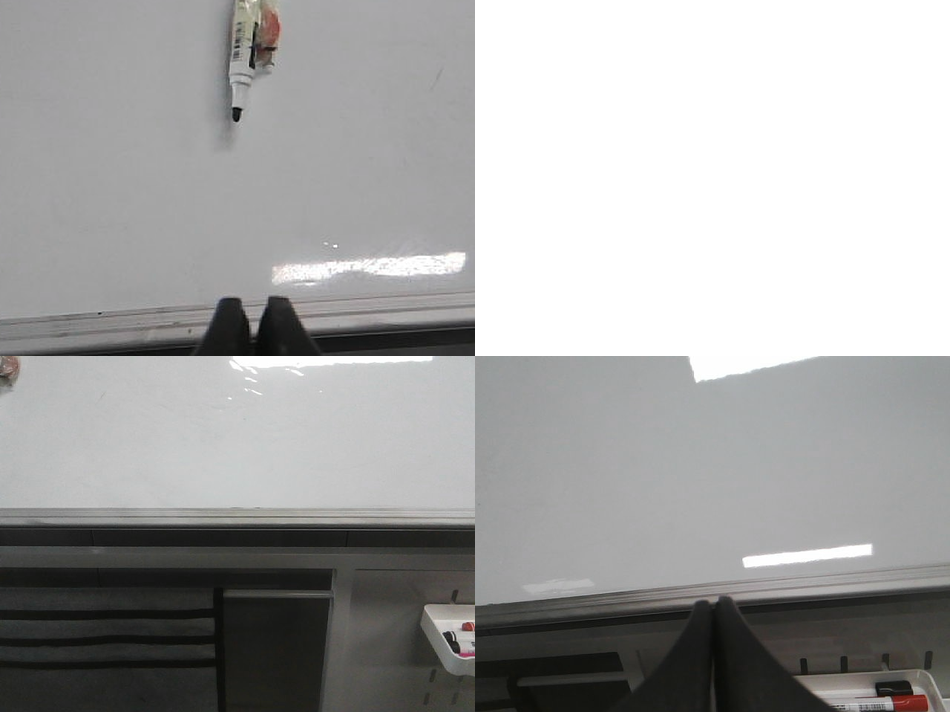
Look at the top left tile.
<question>Lateral offset, tool tip to the board at 48,147? Give it in centimetres. Round it. Spell it out.</question>
<answer>Left: eleven centimetres</answer>
<question>How far are you from the black-tipped marker at 249,14? Measure from the fingertips. Give it in centimetres. Round it. Spell it out.</question>
<answer>Twenty-six centimetres</answer>
<question>What's the camera's distance to the board at 48,147? Give it in centimetres. Round it. Spell it out.</question>
<answer>Thirty-four centimetres</answer>
